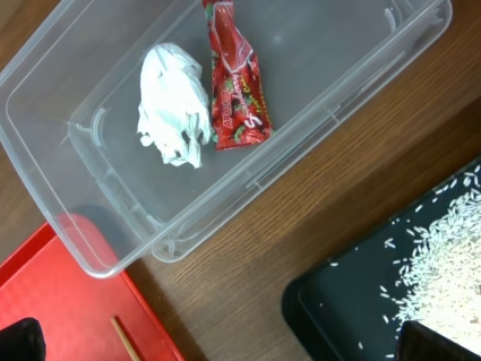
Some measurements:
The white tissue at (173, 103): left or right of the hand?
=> Left.
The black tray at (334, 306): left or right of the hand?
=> Right.
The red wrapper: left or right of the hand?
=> Right.
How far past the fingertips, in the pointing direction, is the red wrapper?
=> 239 mm.
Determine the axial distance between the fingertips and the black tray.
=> 171 mm.
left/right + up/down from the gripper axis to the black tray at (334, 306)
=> Right 95 mm, then down 134 mm.
